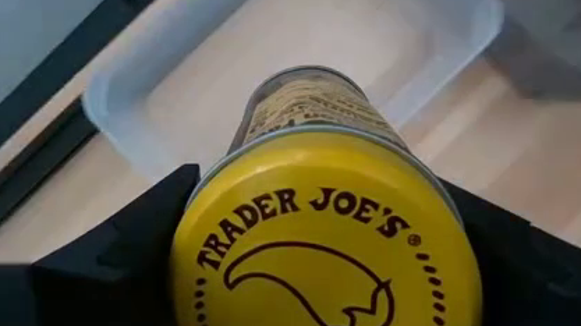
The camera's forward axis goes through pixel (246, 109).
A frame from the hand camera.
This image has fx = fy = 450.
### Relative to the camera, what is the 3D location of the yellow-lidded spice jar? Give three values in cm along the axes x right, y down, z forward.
(1.0, 1.5, 6.4)

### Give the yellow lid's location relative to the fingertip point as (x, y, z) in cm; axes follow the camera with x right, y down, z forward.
(-1.7, 0.4, -4.1)

